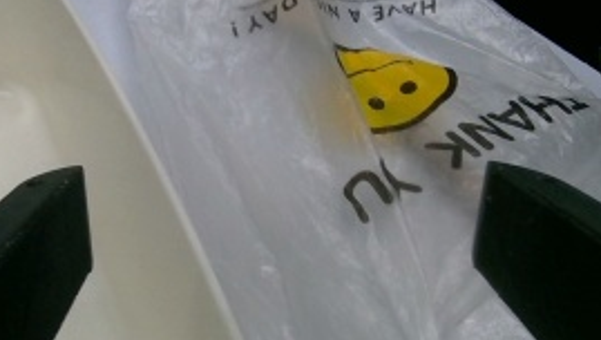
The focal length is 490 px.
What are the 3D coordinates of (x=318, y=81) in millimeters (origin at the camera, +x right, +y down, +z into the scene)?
(12, -65, 360)

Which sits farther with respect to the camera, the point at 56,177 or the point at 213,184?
the point at 213,184

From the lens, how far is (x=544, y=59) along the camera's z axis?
0.416m

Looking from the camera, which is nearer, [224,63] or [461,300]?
[461,300]

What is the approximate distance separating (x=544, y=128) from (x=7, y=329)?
33.6 cm

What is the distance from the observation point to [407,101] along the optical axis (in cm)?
35.1

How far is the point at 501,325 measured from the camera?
27.0 centimetres

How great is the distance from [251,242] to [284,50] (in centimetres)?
17.8

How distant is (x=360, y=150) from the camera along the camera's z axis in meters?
0.332

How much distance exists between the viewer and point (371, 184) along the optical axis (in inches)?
12.32

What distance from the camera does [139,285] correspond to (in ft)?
0.601

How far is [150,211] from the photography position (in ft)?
0.519

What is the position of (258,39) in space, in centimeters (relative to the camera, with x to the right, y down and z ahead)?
(-3.5, -10.5, 38.4)

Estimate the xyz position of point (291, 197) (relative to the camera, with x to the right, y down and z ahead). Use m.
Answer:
(-0.006, 0.016, 0.287)

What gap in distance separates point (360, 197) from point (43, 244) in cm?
24.2

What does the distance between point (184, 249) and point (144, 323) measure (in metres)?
0.065

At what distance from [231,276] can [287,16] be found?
21.9 cm

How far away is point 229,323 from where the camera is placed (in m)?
0.123

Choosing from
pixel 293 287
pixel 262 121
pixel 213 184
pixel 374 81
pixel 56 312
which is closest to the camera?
pixel 56 312

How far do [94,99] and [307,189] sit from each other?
0.145 m

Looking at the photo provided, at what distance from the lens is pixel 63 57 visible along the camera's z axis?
211 mm

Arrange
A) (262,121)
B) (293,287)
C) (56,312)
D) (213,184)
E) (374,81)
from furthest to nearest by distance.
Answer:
(374,81) > (262,121) > (213,184) > (293,287) > (56,312)

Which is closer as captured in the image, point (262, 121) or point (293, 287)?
point (293, 287)
